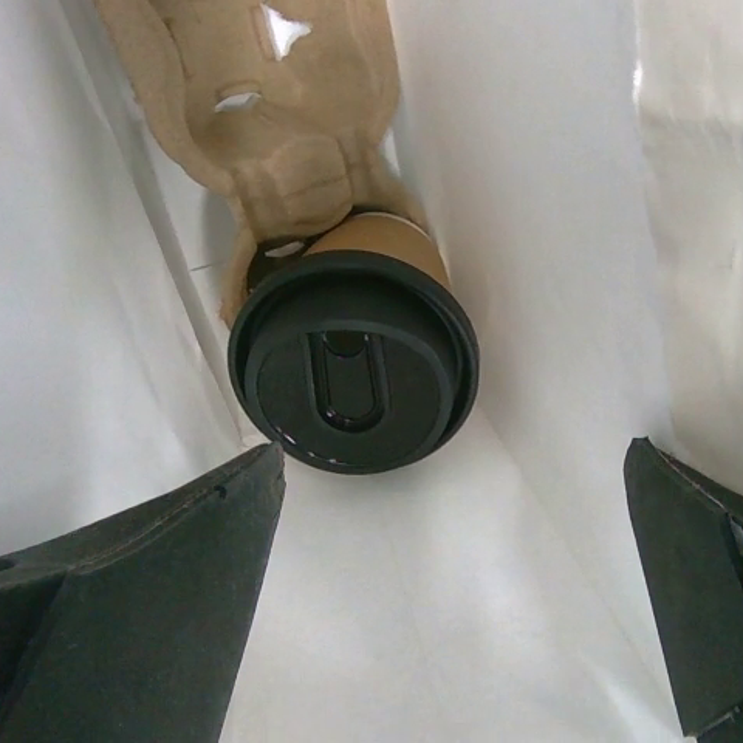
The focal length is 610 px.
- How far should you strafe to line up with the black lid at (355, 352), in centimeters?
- About 3.3 centimeters to the left, I think.
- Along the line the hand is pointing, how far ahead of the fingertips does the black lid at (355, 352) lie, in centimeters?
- About 5.1 centimeters along the axis.
